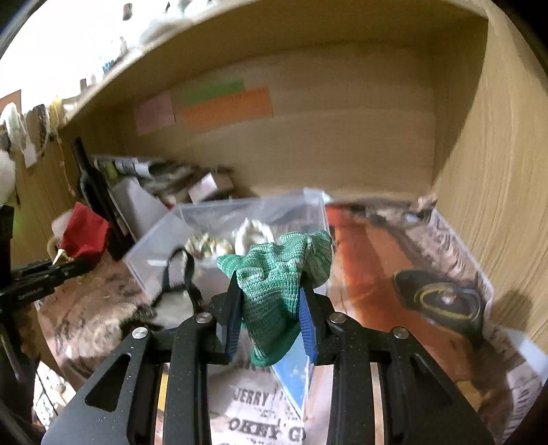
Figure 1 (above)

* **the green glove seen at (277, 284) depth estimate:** 10 cm
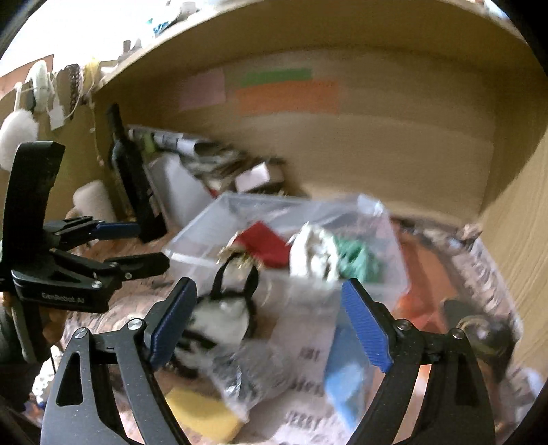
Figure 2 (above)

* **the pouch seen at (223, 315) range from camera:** 21 cm
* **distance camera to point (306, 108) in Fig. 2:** 34 cm
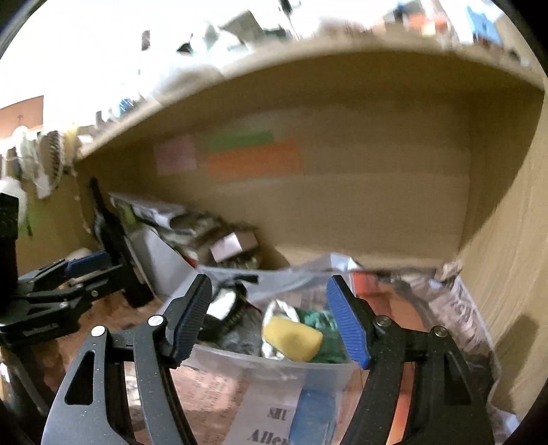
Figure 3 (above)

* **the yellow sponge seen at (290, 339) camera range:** 20 cm
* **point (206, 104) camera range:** 22 cm
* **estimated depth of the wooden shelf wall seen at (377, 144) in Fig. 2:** 32 cm
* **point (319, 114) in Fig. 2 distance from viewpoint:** 33 cm
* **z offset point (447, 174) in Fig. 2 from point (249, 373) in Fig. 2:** 15 cm
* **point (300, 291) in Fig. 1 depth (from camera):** 10 cm
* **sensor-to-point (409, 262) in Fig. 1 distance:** 25 cm
